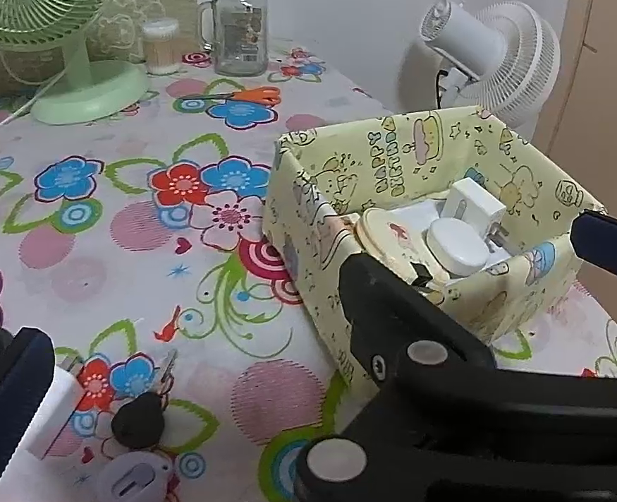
Prompt: Report the depth value at the black key fob at (139, 421).
Response: 23.0 centimeters.

Prompt: What's the camera's distance to the spot at (173, 210)?
Response: 36.7 centimeters.

Prompt: Depth reading at the white block at (53, 411)?
Response: 20.7 centimeters.

Prompt: Find the depth of the spot at (412, 65).
Response: 89.1 centimeters.

Prompt: is the lilac tag at (132, 486) behind the floral tablecloth at (99, 252) depth-wise
Response: No.

Prompt: Depth of the spot at (556, 147) from the viewer?
Response: 117.8 centimeters.

Prompt: How far away does the spot at (273, 420) sit from the point where this was shot?
Response: 24.7 centimeters.

Prompt: Measure the black key fob at (139, 421) to the floral tablecloth at (99, 252), straight line.
Response: 15.7 centimeters.

